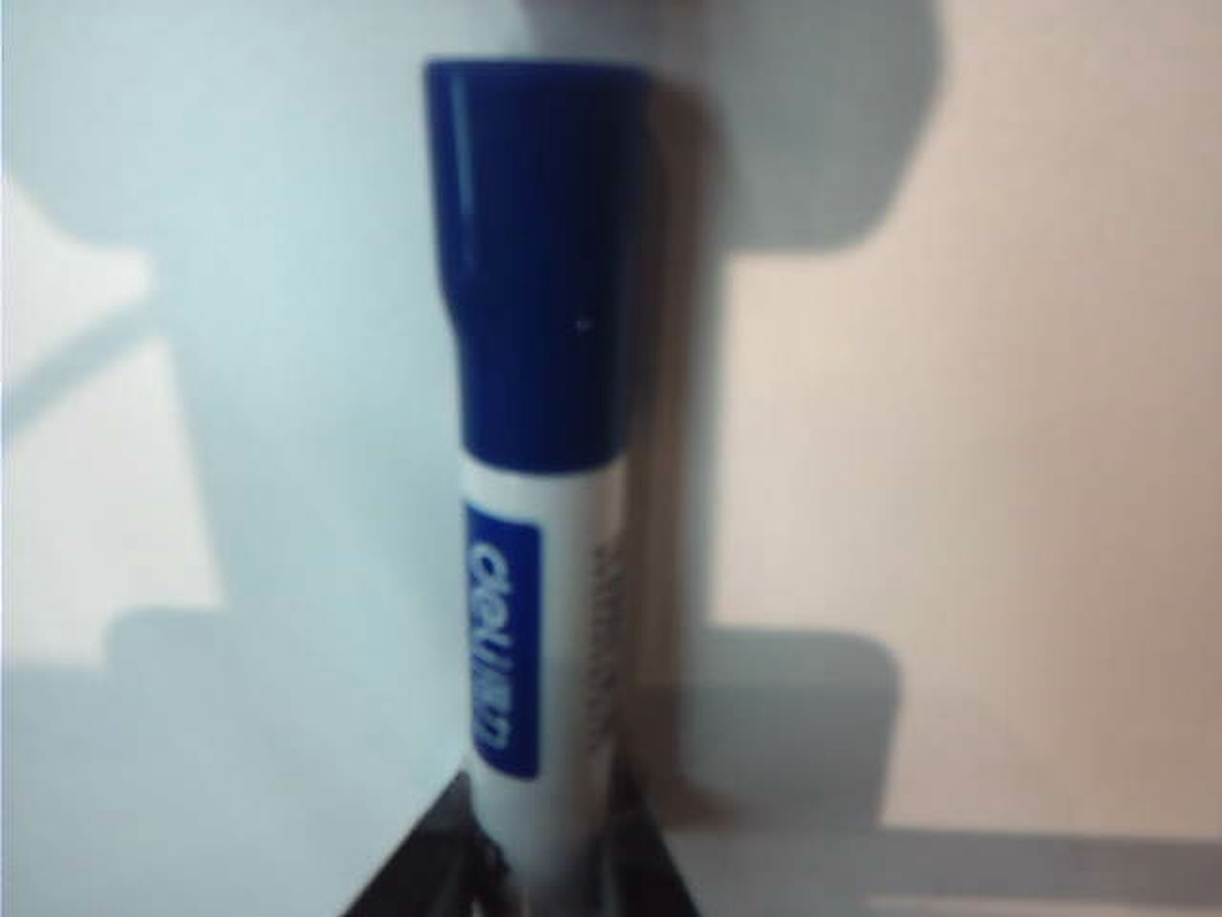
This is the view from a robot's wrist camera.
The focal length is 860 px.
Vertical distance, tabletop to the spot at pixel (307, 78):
0 mm
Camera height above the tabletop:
78 mm
